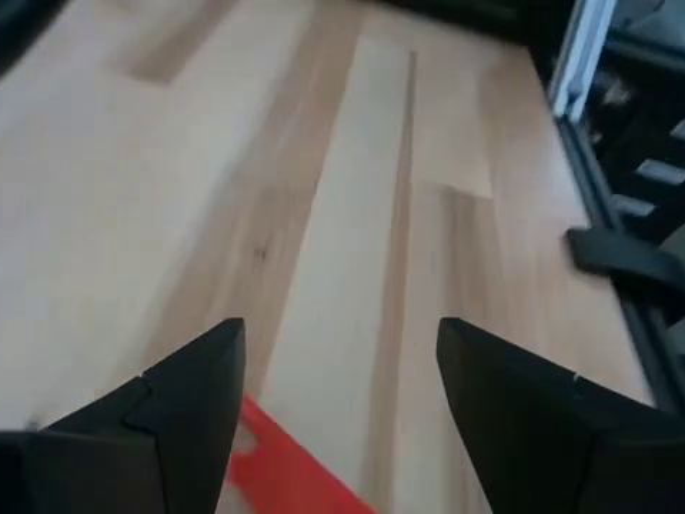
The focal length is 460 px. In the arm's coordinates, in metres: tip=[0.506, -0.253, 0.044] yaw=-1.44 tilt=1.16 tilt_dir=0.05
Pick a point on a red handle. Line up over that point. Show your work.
Red handle: at (277, 464)
Spot straight below the gripper: (312, 419)
Error right in the image ≈ -0.010 m
Error up in the image ≈ -0.015 m
Image right, in the arm's axes = (cos(yaw), sin(yaw)) = (cos(-1.44), sin(-1.44)) = (0.130, -0.991)
Image up, in the arm's axes = (-sin(yaw), cos(yaw)) = (0.991, 0.130)
Move = error right × image right + error up × image up = -0.010 × (0.130, -0.991) + (-0.015) × (0.991, 0.130) = (-0.016, 0.008) m
New position = tip + move = (0.506, -0.253) + (-0.016, 0.008) = (0.490, -0.245) m
Distance to move = √((-0.016)² + 0.008²) = 0.018 m
Lined up to begin with (within 0.02 m)? 0.018 < 0.02, so yes
